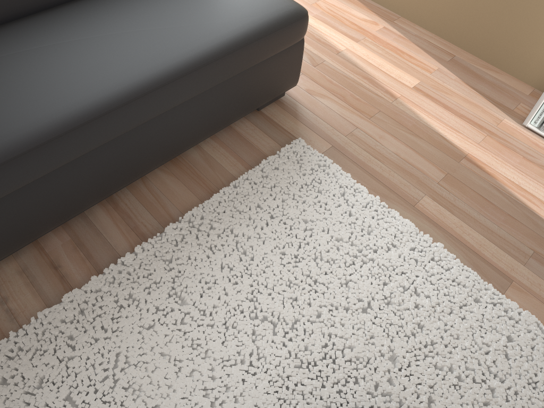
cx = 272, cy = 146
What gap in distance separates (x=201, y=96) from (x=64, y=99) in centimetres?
48

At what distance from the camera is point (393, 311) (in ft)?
4.85

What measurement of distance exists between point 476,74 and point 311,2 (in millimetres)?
1020

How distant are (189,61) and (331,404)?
1.11m

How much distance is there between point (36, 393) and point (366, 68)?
1901 mm

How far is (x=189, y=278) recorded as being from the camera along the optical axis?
1.50 meters

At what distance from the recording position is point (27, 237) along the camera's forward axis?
1474mm

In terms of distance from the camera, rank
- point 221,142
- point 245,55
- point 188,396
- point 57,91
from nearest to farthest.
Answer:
point 188,396
point 57,91
point 245,55
point 221,142

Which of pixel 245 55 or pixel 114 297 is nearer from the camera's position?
pixel 114 297

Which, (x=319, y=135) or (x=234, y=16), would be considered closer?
(x=234, y=16)

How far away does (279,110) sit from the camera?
2.11 metres

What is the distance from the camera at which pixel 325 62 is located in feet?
7.81

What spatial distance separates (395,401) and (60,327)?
98 centimetres

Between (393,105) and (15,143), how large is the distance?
1.59 metres

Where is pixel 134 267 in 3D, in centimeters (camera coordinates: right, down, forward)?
(-44, 39, 150)

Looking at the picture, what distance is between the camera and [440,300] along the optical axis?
1507mm

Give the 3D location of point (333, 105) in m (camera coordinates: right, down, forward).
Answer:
(0.28, -0.19, 2.16)

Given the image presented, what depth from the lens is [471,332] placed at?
57.0 inches

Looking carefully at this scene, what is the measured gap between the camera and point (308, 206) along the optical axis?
1729 mm

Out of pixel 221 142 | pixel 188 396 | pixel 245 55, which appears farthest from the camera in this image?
pixel 221 142

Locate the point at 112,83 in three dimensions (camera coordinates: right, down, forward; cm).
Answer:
(-49, -19, 143)

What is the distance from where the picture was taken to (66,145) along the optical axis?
52.4 inches

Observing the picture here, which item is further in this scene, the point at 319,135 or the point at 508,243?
the point at 319,135
